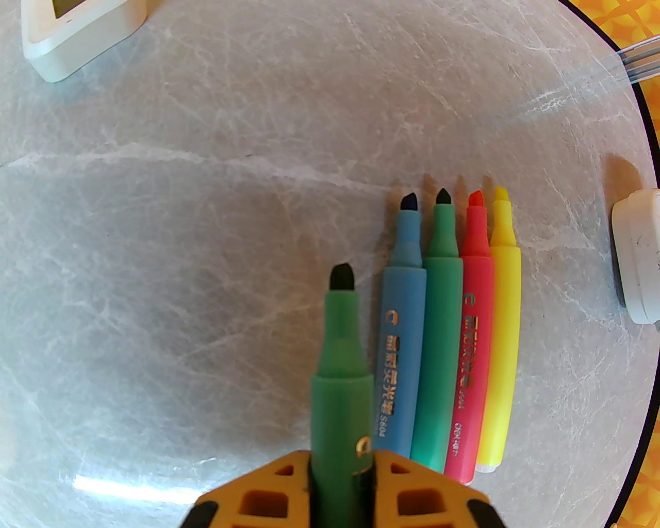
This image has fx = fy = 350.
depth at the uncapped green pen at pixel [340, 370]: 7.2 centimeters
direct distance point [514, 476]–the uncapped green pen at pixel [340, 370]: 15.0 centimeters
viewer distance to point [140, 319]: 9.8 centimeters
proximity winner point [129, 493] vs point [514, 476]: point [129, 493]
